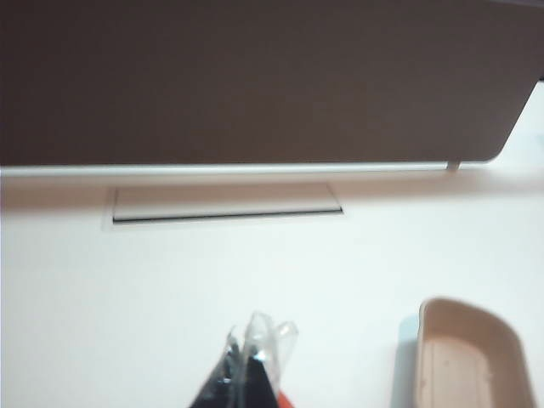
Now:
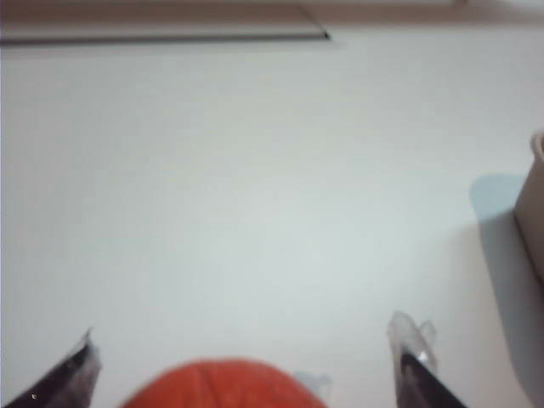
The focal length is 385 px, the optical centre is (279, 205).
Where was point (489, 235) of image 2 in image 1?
[400, 351]
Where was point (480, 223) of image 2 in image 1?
[398, 344]
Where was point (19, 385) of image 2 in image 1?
[187, 389]
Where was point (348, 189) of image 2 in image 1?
[330, 318]
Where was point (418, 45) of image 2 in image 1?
[402, 217]
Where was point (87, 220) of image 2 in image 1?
[209, 324]
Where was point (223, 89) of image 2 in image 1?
[274, 251]
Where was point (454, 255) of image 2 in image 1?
[377, 360]
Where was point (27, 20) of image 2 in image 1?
[176, 202]
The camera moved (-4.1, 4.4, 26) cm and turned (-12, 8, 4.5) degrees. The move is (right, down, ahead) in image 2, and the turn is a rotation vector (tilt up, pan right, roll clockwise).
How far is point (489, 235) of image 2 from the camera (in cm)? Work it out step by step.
In image 1: (400, 351)
Lens distortion: small
With the camera's turn undone = (400, 351) rotated by (12, -8, -4.5) degrees = (345, 254)
Parallax in x = 345 - 489 = -144 px
Pixels from centre = 345 - 279 = 66 px
Depth = (focal length * move right - pixels from centre * move ahead) / parallax = (385 * (-4.1) - 66 * 26) / (-144) = (-1578.5 - 1716) / (-144) = -3294.5 / (-144) = 22.9 cm
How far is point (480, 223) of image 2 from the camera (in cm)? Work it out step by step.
In image 1: (398, 344)
Lens distortion: small
With the camera's turn undone = (398, 344) rotated by (12, -8, -4.5) degrees = (343, 248)
Parallax in x = 343 - 480 = -137 px
Pixels from centre = 343 - 279 = 64 px
Depth = (focal length * move right - pixels from centre * move ahead) / parallax = (385 * (-4.1) - 64 * 26) / (-137) = (-1578.5 - 1664) / (-137) = -3242.5 / (-137) = 23.7 cm
